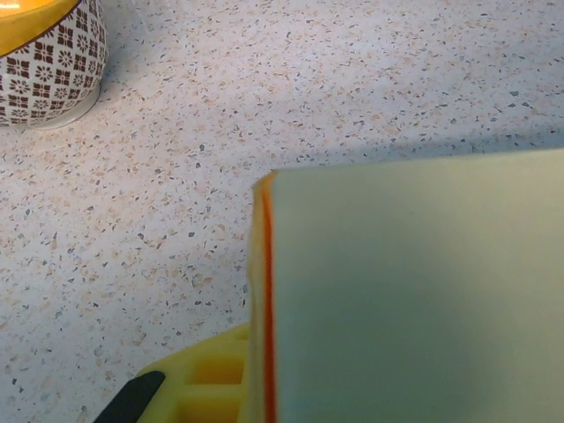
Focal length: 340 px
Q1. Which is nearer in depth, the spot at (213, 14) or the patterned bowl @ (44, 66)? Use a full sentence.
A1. Of the patterned bowl @ (44, 66) and the spot at (213, 14), the one nearer the lens is the patterned bowl @ (44, 66).

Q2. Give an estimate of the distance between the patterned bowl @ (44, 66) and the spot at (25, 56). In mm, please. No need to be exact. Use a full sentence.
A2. The vector from the patterned bowl @ (44, 66) to the spot at (25, 56) has a length of 9 mm.

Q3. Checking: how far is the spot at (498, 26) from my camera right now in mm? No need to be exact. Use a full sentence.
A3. The depth of the spot at (498, 26) is 207 mm.

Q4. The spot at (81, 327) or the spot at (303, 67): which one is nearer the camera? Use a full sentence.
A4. From the camera's viewpoint, the closer of the spot at (81, 327) and the spot at (303, 67) is the spot at (81, 327).

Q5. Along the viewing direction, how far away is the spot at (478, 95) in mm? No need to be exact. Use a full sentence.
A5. In this image, the depth of the spot at (478, 95) is roughly 183 mm.

